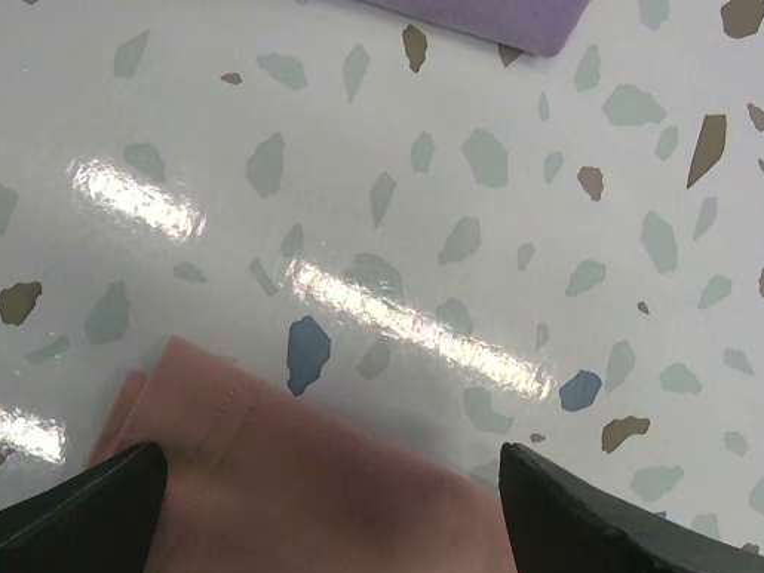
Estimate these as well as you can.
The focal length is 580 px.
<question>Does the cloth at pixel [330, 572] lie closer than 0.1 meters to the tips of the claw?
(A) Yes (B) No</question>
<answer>A</answer>
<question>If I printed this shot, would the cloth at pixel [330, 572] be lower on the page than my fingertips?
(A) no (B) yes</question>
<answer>B</answer>
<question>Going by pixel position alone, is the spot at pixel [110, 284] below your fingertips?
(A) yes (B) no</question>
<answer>B</answer>
